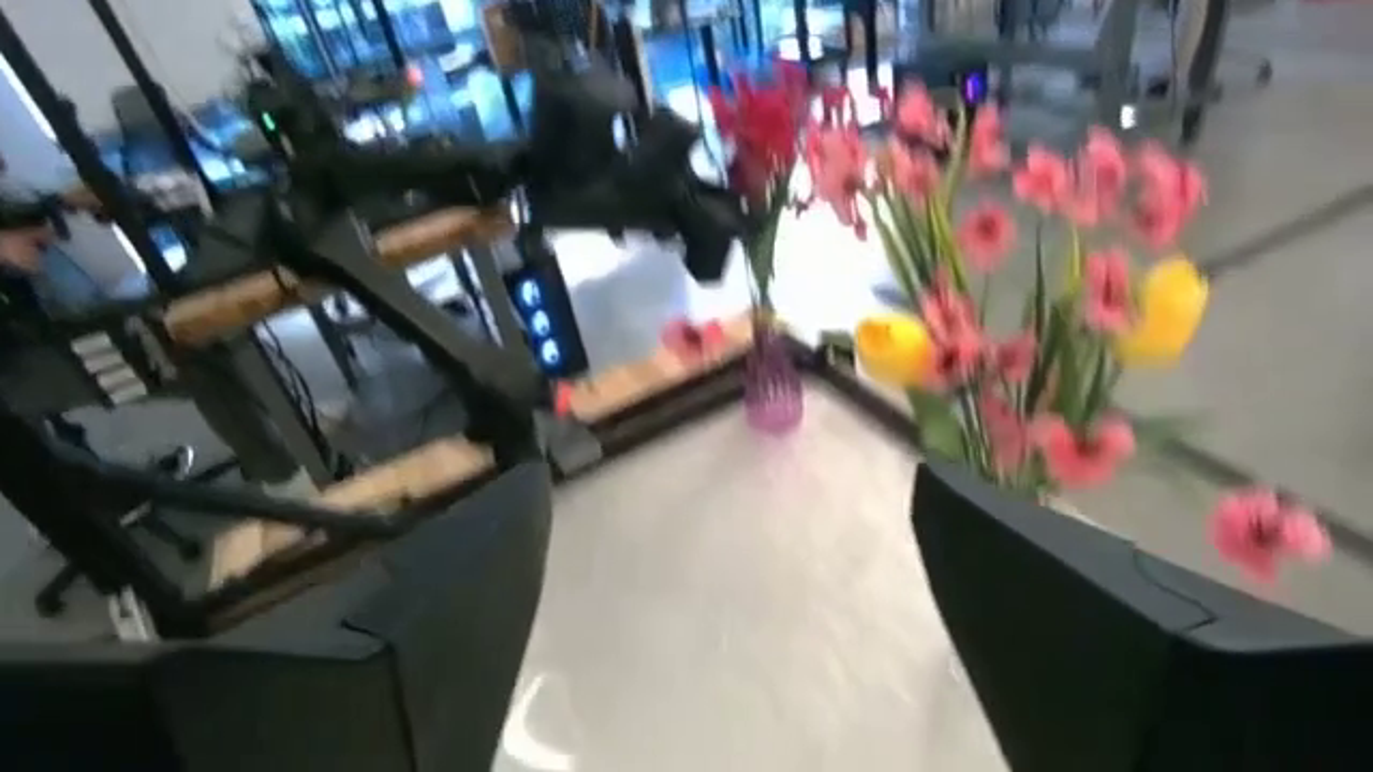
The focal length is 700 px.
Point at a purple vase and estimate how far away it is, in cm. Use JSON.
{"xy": [775, 395], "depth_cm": 79.7}
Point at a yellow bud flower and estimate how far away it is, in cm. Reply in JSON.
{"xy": [1174, 290], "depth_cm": 30.0}
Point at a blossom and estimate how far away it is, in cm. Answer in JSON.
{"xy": [1266, 532], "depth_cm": 24.0}
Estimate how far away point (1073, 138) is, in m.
3.432
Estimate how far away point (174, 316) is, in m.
1.522
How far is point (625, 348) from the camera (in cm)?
266.8
